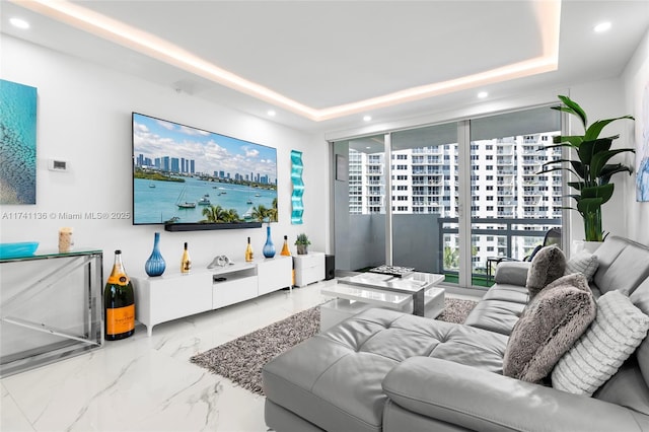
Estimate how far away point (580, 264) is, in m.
2.191
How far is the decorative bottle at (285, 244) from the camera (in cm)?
462.5
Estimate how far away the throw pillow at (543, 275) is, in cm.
217.2
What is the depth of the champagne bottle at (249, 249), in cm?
403.9
